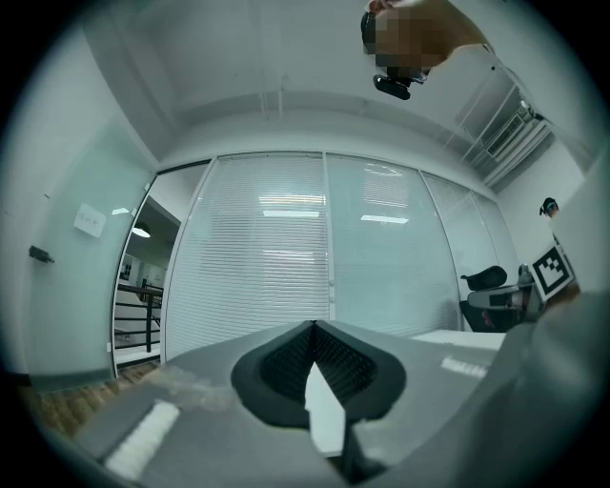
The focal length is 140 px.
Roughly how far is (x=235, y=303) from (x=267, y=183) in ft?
2.889

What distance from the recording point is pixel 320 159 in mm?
1174

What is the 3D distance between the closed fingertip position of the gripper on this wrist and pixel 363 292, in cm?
78.6

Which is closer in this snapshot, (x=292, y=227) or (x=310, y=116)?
(x=292, y=227)

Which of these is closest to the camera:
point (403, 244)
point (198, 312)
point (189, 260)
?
point (198, 312)

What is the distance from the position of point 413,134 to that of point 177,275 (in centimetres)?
307.9

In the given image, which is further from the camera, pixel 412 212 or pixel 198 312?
pixel 412 212

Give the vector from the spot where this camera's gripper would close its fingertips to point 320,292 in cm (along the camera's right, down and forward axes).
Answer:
(6.5, 20.6, 67.8)

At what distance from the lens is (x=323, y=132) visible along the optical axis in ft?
4.236

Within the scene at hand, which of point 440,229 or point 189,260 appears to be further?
point 440,229

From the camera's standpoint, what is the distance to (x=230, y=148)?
1.166 metres

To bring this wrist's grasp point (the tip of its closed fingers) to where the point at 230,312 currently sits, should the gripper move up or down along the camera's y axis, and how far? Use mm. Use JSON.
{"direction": "down", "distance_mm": 320}

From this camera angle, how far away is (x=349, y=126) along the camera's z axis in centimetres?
138.4

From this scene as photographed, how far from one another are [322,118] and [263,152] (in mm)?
953

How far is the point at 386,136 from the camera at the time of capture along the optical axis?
1.369 m

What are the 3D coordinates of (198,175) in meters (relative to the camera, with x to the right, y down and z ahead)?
(-1.102, -0.715, 1.165)

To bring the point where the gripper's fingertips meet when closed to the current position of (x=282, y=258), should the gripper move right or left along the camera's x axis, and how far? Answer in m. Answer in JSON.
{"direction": "left", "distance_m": 0.157}

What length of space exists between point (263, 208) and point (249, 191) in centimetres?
21.3

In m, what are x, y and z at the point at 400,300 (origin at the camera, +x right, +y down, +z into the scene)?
(0.581, 0.340, 0.776)

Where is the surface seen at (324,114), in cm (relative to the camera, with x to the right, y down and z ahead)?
(21.6, -169.0, 145.8)

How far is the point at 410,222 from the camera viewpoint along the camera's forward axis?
97.1cm

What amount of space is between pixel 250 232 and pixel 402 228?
3.544 ft

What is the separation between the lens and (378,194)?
41.05 inches

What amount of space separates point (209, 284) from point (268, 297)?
0.382 metres

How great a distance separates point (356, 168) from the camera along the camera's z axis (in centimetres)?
113.7

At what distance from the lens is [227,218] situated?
0.925 m

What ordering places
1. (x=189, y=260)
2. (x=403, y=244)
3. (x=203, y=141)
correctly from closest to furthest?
(x=189, y=260)
(x=403, y=244)
(x=203, y=141)
